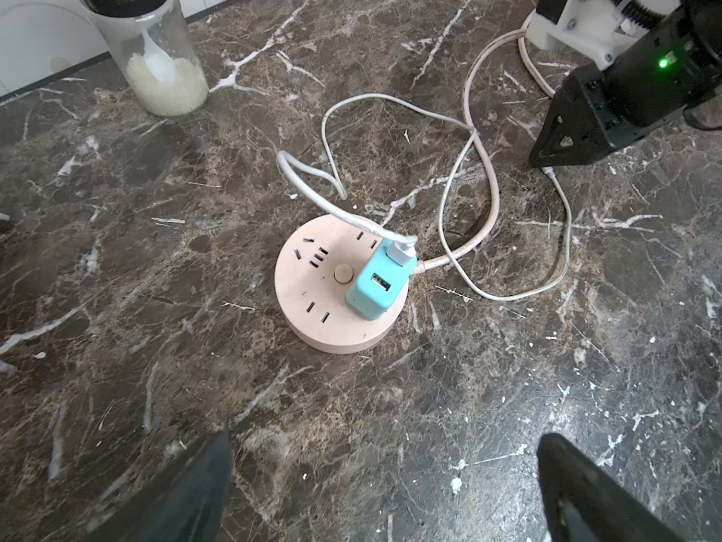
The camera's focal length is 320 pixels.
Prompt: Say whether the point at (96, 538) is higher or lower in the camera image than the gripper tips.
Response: lower

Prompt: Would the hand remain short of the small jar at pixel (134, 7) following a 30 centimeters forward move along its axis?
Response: nope

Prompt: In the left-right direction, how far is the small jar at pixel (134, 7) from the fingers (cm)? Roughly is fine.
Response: 18 centimeters left

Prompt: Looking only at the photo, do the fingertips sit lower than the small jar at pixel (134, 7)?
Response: yep

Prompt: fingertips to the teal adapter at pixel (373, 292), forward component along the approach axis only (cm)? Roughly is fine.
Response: 10 centimeters

